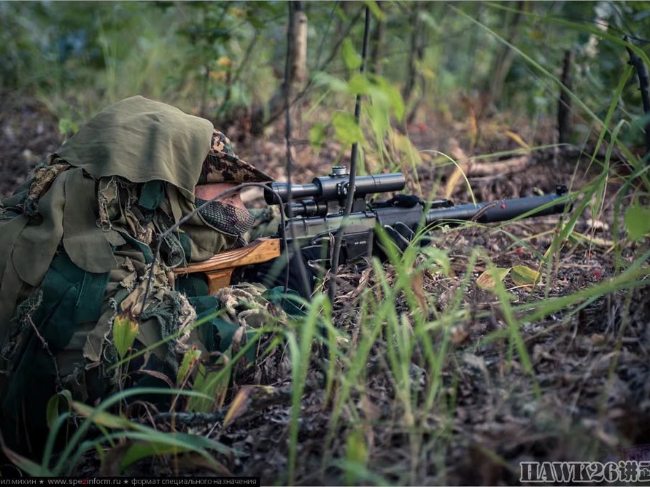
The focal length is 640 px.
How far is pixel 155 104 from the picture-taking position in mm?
2961

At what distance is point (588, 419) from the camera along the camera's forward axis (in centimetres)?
174

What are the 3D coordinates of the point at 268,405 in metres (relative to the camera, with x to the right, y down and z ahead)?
(-0.19, 0.54, 2.14)

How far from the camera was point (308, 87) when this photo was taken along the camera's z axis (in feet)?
12.6

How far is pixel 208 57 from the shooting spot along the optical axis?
16.6 feet

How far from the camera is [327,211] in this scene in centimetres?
324

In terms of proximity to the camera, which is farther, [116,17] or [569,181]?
[116,17]

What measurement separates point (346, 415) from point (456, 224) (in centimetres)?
183

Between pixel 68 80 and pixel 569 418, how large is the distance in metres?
6.28

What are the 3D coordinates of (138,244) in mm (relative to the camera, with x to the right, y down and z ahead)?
(-786, 5, 2699)

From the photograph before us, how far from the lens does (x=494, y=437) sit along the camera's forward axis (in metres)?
1.75

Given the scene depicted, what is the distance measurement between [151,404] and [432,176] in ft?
9.67

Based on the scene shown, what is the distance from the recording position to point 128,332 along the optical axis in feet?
7.44

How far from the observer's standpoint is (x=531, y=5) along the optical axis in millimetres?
6124

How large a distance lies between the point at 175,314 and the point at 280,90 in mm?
3235

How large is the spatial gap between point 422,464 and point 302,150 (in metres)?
3.81

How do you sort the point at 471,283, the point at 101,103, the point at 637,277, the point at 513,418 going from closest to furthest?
the point at 513,418
the point at 637,277
the point at 471,283
the point at 101,103

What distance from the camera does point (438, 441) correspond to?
1.79 meters

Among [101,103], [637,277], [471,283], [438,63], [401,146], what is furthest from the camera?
[438,63]

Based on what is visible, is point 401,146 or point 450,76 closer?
point 401,146

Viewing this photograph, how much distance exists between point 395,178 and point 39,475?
2.02 meters

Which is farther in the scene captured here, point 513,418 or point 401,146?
point 401,146

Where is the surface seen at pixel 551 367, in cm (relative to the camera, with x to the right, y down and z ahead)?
(71, 39, 202)
